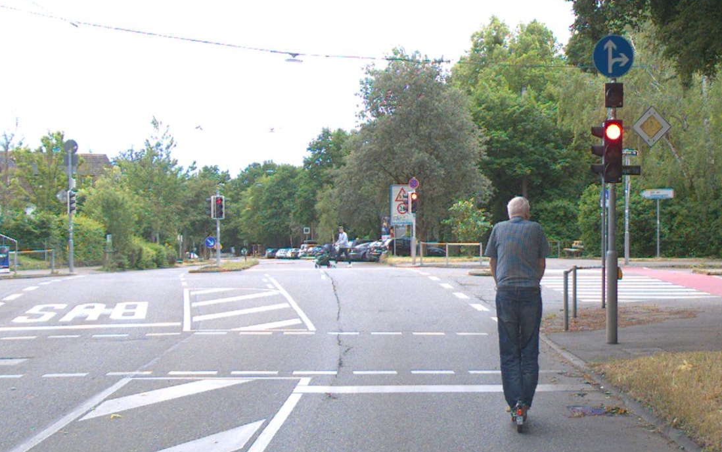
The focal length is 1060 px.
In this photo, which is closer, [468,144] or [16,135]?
[468,144]

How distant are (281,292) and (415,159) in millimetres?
27451

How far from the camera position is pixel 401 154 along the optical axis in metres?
55.1

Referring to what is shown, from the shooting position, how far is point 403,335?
56.3 ft

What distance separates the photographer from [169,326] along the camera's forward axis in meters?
19.1

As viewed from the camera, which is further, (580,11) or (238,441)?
(580,11)

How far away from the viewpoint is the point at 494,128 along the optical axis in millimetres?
64397

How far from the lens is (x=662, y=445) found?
26.7 ft

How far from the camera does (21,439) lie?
859 centimetres

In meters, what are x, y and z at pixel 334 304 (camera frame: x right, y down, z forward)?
(-0.58, 1.63, 23.12)

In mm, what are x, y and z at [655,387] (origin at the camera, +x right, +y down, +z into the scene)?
(2688, 1409, 9484)

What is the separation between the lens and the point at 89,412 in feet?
32.2

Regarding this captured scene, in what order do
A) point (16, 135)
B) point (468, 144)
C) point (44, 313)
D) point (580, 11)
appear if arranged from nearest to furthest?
point (580, 11), point (44, 313), point (468, 144), point (16, 135)

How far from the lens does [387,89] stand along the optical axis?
5619 cm

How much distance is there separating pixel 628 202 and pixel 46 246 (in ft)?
90.1

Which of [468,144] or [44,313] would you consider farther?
[468,144]

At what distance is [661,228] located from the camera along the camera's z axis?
149 feet

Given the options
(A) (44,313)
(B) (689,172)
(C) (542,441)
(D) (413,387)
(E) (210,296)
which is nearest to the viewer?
(C) (542,441)

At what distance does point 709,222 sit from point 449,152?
14353 millimetres

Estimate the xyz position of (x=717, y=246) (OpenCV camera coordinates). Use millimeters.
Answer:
(15525, 848, 44977)

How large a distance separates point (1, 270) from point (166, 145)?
28587 millimetres

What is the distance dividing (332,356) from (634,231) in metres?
34.2

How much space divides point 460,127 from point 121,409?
46245mm
